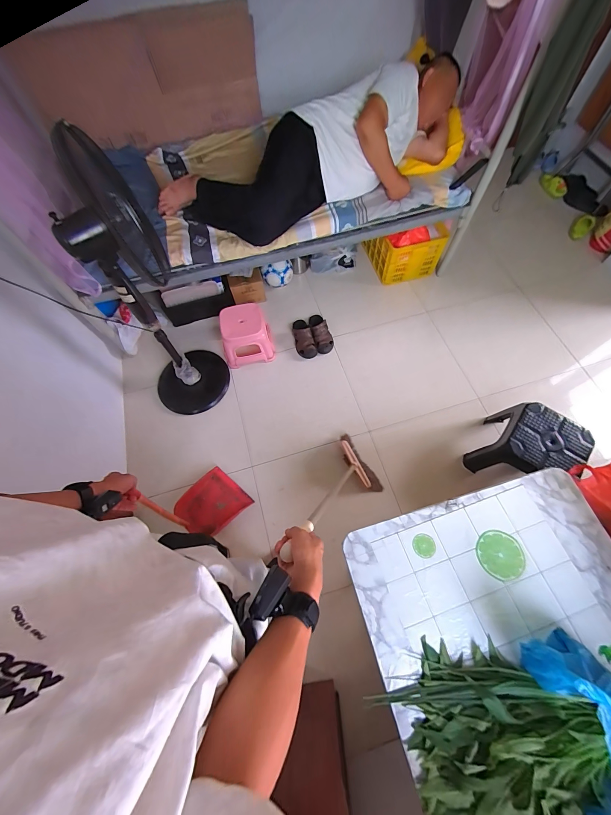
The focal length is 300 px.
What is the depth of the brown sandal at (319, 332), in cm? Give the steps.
Edge pixels: (314, 314), (328, 353)
Physical size ≈ 23.4 cm
Size in pixels = sqrt((328 - 314)^2 + (353 - 314)^2) = 41 px
Distance from the camera = focal length * physical size / size in pixels = 300 * 23.4 / 41 = 171.2 cm
